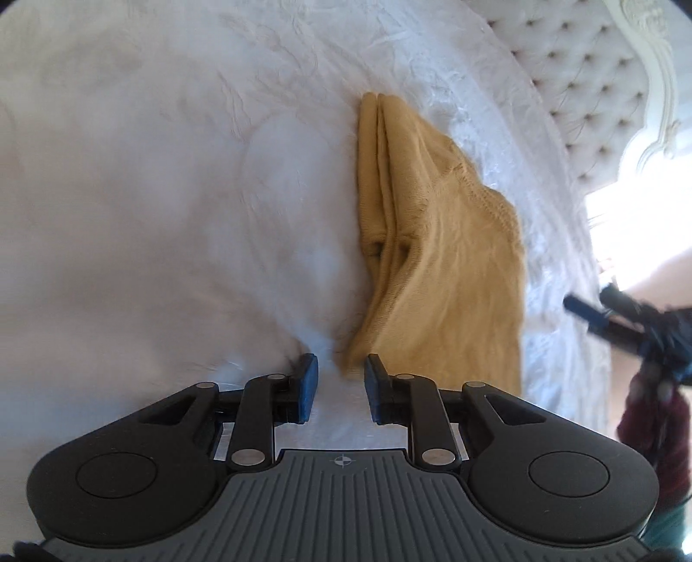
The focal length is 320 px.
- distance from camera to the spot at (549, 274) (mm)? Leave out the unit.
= 444
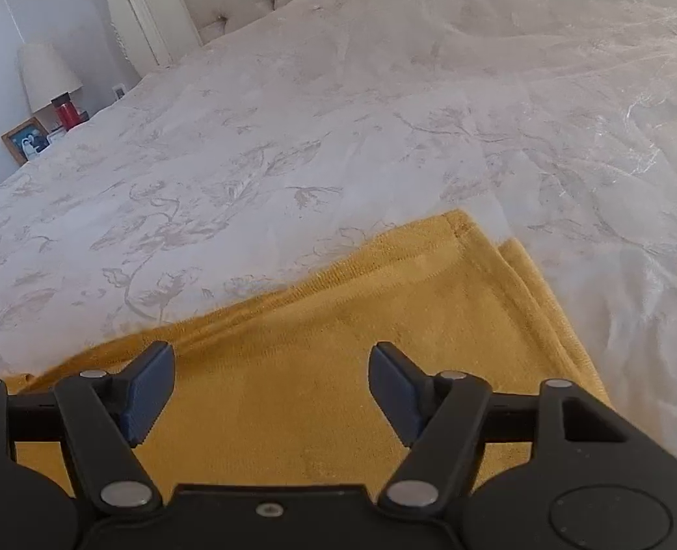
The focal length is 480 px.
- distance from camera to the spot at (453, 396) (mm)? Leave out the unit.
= 90
